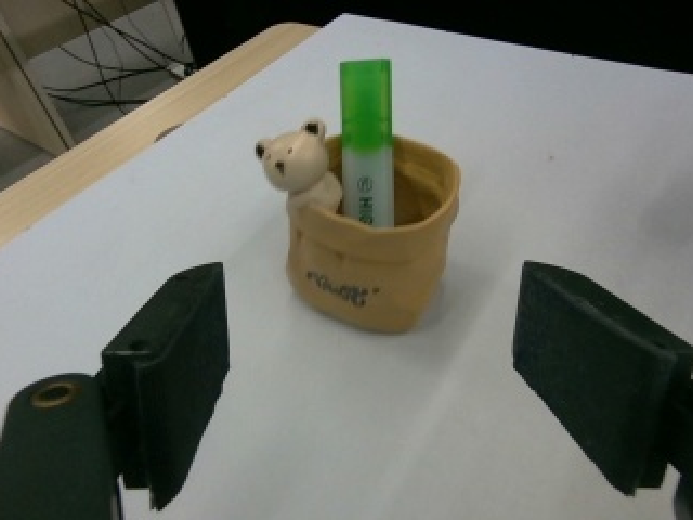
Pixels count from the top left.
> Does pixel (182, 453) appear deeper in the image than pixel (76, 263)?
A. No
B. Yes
A.
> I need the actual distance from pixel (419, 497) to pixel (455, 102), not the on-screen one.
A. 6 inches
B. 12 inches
B.
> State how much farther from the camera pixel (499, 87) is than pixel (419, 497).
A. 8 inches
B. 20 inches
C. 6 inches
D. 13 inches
A.
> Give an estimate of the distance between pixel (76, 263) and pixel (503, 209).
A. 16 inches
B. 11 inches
B.
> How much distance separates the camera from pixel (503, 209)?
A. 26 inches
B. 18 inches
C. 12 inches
C.
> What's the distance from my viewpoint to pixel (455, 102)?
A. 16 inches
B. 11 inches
A.
